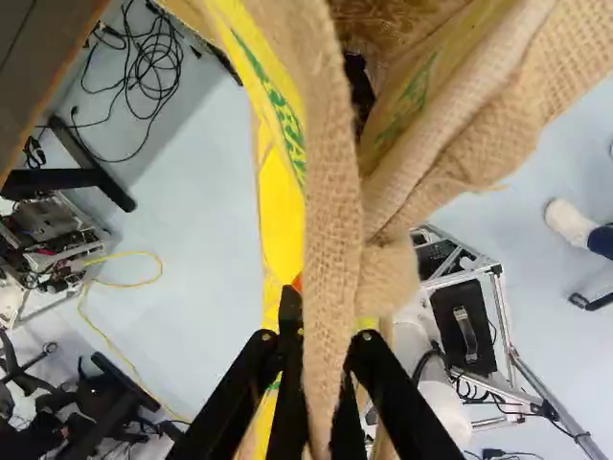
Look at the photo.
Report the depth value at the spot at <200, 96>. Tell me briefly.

The estimated depth of the spot at <200, 96> from the camera is 1.031 m.

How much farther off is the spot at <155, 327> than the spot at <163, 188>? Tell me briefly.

The spot at <155, 327> sits deeper in the scene than the spot at <163, 188>, by 0.283 m.

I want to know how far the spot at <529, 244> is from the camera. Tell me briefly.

The range from the camera to the spot at <529, 244> is 1.075 m.

